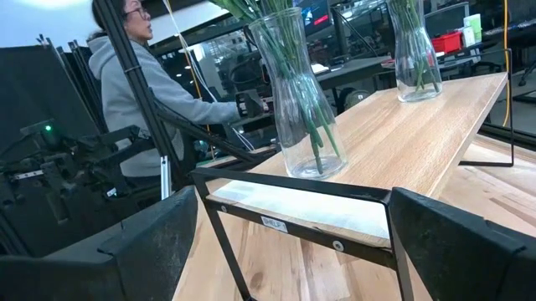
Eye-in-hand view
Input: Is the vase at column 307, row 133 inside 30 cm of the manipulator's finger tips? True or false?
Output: true
